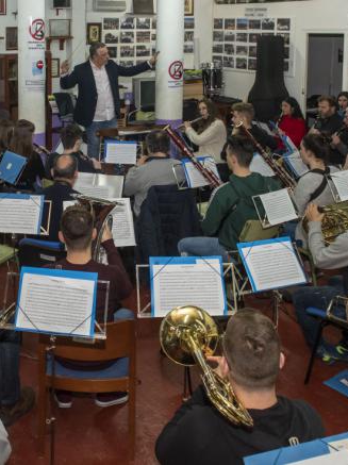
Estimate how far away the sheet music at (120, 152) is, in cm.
822.7
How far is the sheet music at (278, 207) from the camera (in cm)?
590.2
